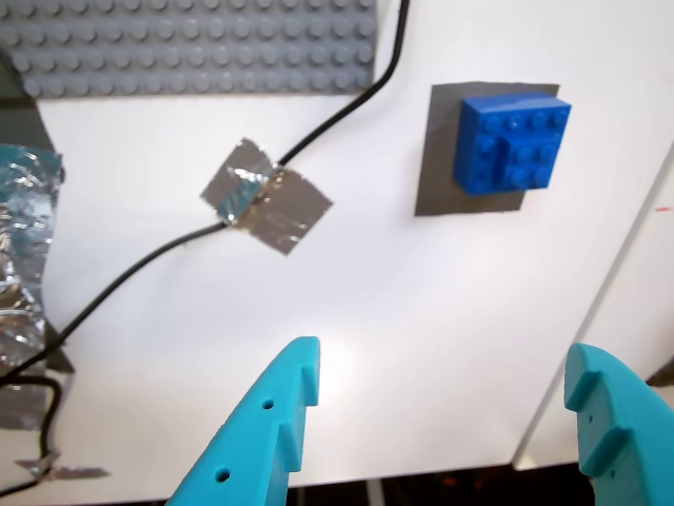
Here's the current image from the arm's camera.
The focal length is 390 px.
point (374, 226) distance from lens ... 17 centimetres
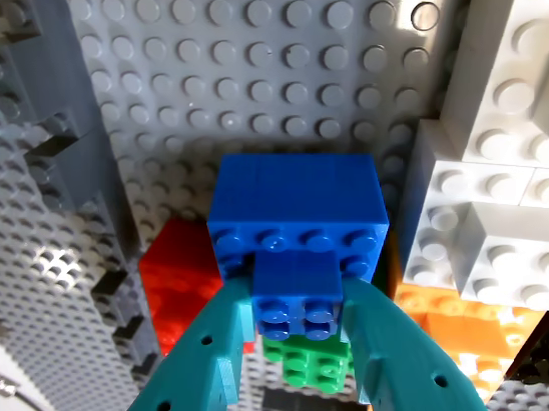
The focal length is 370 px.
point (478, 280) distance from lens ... 6 centimetres
